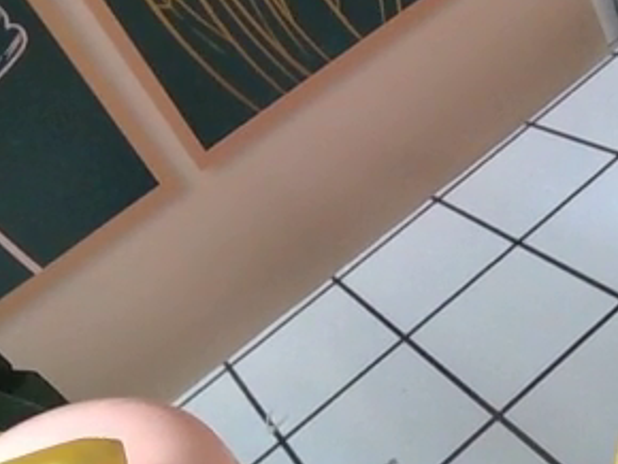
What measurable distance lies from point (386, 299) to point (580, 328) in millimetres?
150

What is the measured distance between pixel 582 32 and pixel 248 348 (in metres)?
0.42

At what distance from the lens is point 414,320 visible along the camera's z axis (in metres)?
0.56

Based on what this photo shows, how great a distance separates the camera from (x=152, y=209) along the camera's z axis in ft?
2.13

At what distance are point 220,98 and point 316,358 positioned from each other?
0.693 feet

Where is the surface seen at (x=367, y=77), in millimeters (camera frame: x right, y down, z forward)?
(49, -128, 688)

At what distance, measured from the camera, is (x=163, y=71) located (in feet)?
2.03

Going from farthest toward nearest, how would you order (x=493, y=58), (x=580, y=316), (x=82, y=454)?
(x=493, y=58) → (x=580, y=316) → (x=82, y=454)

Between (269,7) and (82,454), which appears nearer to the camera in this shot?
(82,454)

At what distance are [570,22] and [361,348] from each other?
388 mm

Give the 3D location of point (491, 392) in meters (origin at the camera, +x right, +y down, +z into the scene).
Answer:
(0.103, 0.090, 0.478)

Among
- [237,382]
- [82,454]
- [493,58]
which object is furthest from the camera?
[493,58]

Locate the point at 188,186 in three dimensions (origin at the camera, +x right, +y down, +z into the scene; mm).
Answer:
(-92, -36, 654)

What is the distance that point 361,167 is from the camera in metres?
0.71

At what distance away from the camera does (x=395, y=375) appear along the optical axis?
527 millimetres

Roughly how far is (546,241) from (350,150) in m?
0.21

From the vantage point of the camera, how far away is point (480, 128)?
746 mm

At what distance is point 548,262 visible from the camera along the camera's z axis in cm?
53.3

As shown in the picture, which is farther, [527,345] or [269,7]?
[269,7]

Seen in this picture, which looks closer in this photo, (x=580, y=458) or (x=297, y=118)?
(x=580, y=458)

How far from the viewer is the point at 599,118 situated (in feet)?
2.04

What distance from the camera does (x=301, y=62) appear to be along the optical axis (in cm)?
66.0

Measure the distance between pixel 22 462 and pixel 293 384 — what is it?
490 mm
